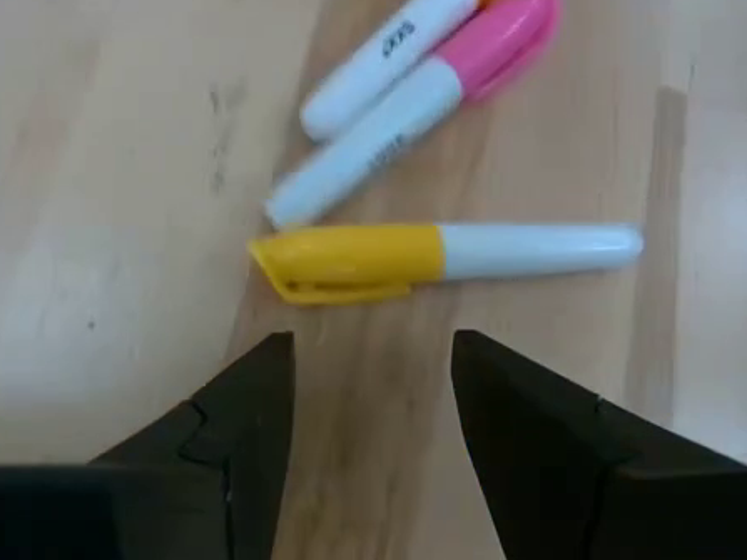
Input: I'm curious how wide the pink cap is. (in millimeters) Answer in a sentence.
Output: To fit around the pink cap, the fingers should spread 17 mm.
Input: What distance is the pink cap from the camera at (millimeters)? Answer in a sentence.
Output: The pink cap appears at a camera distance of 121 mm.
Input: depth from camera for the yellow marker at (346, 264)
(in millimeters) Answer in a sentence.
Output: The yellow marker at (346, 264) appears at a camera distance of 108 mm.
